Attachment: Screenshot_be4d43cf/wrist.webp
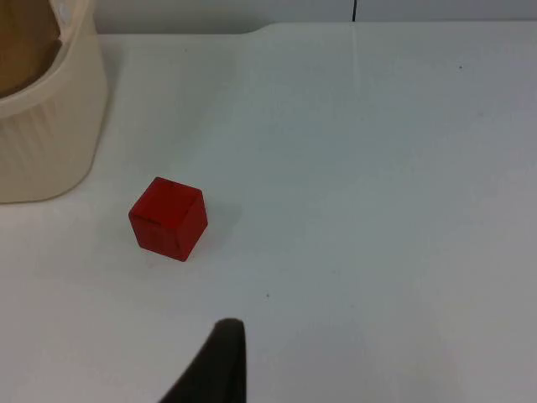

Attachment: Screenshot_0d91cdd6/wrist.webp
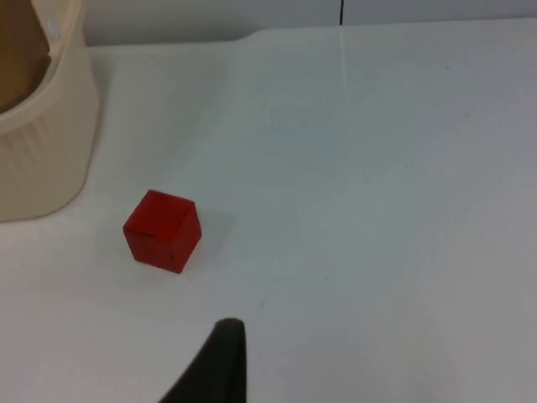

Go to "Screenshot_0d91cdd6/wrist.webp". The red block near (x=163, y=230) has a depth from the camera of 428 millimetres.
